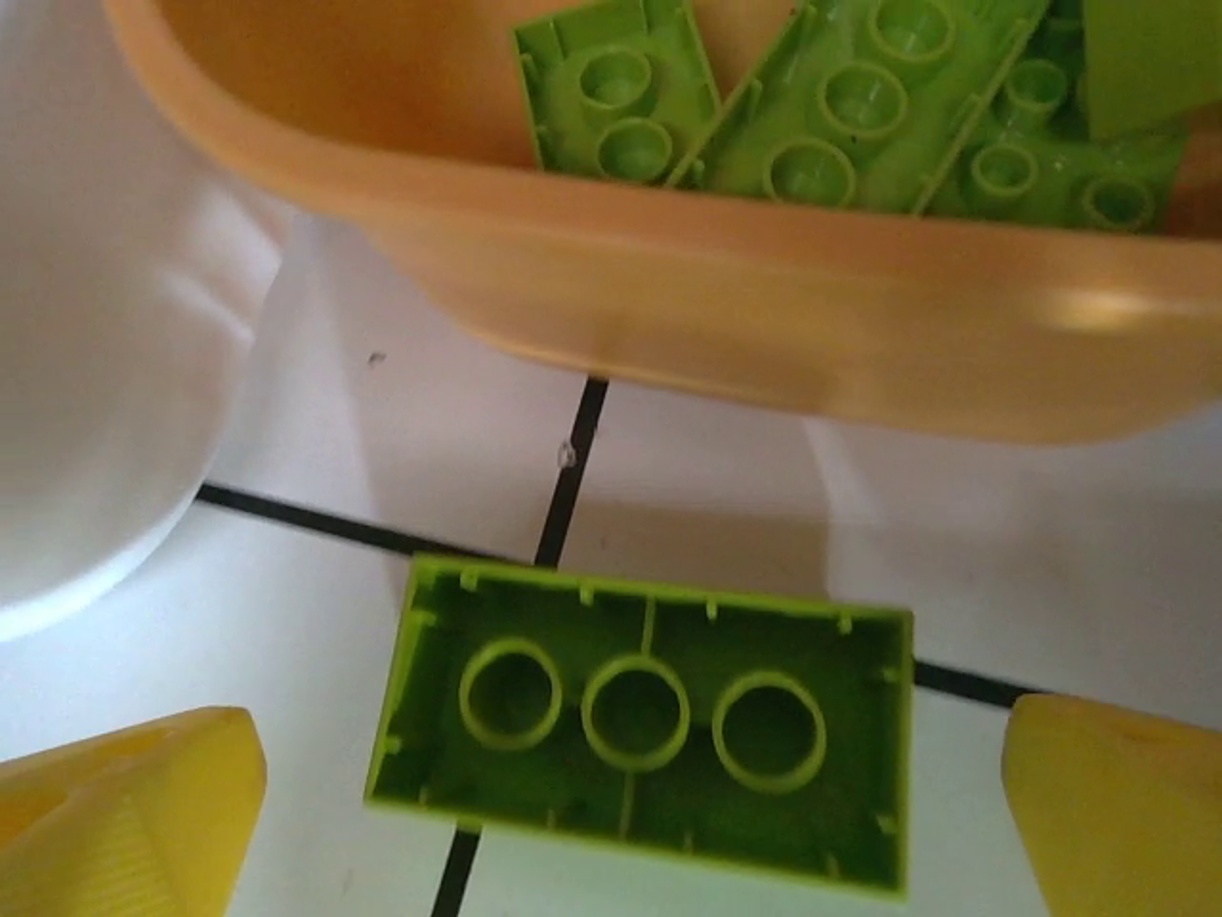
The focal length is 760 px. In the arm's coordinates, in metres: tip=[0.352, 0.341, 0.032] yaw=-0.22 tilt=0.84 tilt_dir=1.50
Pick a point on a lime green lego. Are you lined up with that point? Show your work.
Lime green lego: at (715, 726)
Spot straight below the gripper: (627, 745)
Error right in the picture ~ 0.011 m
Error up in the picture ~ 0.002 m
Picture right, in the arm's axes = (cos(yaw), sin(yaw)) = (cos(-0.22), sin(-0.22)) = (0.976, -0.218)
Picture up, in the arm's axes = (-sin(yaw), cos(yaw)) = (0.218, 0.976)
Move = error right * picture right + error up * picture up = 0.011 * (0.976, -0.218) + 0.002 * (0.218, 0.976) = (0.011, 0.000) m
Target = tip + move = (0.352, 0.341) + (0.011, 0.000) = (0.363, 0.341) m
Length of the move = sqrt(0.011**2 + 0.000**2) = 0.011 m
Lined up (within 0.02 m)? 0.011 < 0.02, so yes
